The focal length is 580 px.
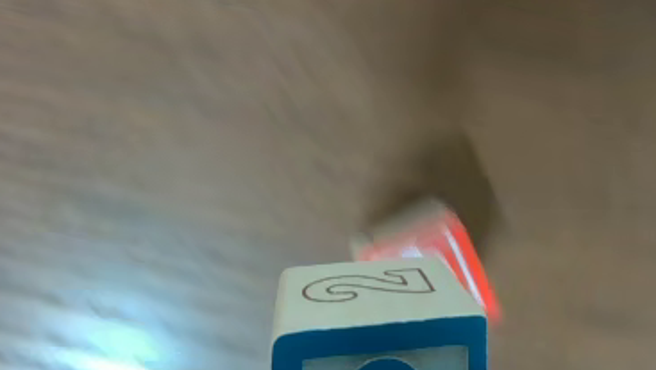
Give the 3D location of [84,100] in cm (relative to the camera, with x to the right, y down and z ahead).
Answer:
(-7.2, -2.5, 18.0)

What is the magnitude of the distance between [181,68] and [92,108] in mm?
29

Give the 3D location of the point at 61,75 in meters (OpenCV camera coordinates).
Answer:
(-0.078, -0.032, 0.179)

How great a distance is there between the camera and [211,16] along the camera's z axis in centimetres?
17.7

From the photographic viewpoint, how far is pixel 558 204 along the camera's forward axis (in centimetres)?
18.1

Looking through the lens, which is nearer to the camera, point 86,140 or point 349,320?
point 349,320

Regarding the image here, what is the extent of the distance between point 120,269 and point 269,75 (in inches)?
2.96

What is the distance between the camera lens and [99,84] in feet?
0.589

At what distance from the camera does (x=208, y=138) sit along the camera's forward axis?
18.1cm

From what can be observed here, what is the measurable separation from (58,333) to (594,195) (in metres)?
0.175

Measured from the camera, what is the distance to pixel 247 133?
0.591ft

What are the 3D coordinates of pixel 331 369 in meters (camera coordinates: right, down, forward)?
(0.001, 0.025, 0.078)

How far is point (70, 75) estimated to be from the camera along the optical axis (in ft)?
0.589

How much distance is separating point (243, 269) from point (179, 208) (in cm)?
2.7

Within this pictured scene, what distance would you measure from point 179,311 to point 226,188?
4.2 centimetres

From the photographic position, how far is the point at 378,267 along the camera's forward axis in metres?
0.102

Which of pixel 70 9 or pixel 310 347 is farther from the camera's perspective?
pixel 70 9

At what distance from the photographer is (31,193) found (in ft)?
0.599

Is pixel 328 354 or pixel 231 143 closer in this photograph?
pixel 328 354

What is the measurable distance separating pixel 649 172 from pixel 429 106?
0.075 metres

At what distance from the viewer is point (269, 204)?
0.598 ft
